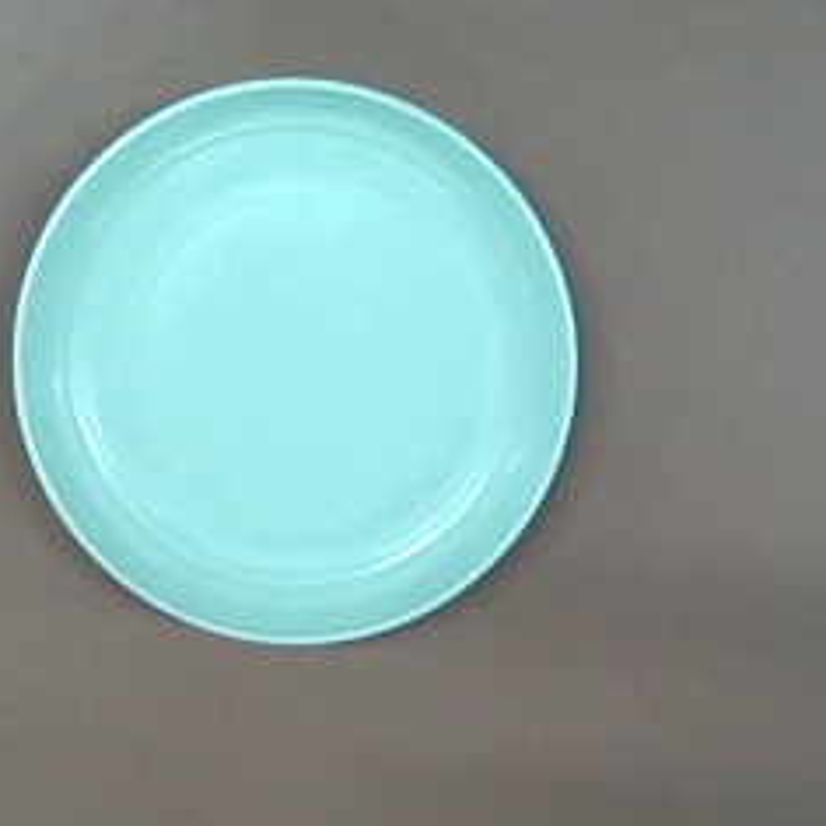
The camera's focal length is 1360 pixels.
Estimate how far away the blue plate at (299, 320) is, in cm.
48.3
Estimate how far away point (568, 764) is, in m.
0.54
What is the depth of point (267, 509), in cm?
51.2
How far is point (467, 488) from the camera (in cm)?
50.5
